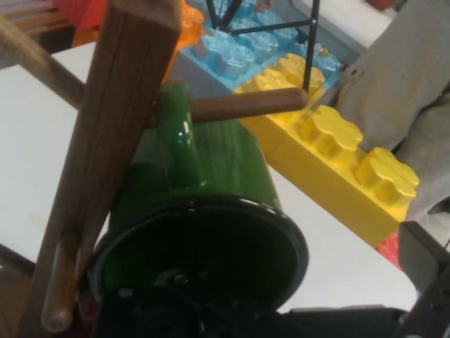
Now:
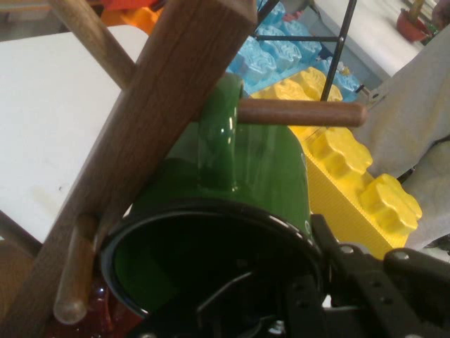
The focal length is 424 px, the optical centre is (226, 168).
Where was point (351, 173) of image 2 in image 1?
[344, 152]
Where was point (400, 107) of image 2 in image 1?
[382, 79]
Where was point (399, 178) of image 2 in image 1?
[392, 150]
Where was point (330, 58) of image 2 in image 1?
[307, 41]
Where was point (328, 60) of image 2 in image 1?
[305, 44]
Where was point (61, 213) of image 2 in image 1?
[45, 233]
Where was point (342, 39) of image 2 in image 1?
[314, 21]
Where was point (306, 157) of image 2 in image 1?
[297, 142]
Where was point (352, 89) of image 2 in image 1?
[334, 69]
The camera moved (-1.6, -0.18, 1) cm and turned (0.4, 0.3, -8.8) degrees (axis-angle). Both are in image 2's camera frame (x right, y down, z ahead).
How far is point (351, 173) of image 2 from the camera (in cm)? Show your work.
Match in image 1: (344, 152)
Lens distortion: small
Corrected for the turn = (344, 152) rotated by (-0.4, -0.3, 8.8) degrees = (342, 173)
Parallax in x = 342 - 351 = -9 px, too small to triangulate
Depth: about 87.5 cm
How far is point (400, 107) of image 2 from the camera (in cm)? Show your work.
Match in image 1: (382, 79)
Lens distortion: small
Corrected for the turn = (382, 79) rotated by (-0.4, -0.3, 8.8) degrees = (391, 107)
Parallax in x = 391 - 400 = -9 px, too small to triangulate
Depth: about 93.9 cm
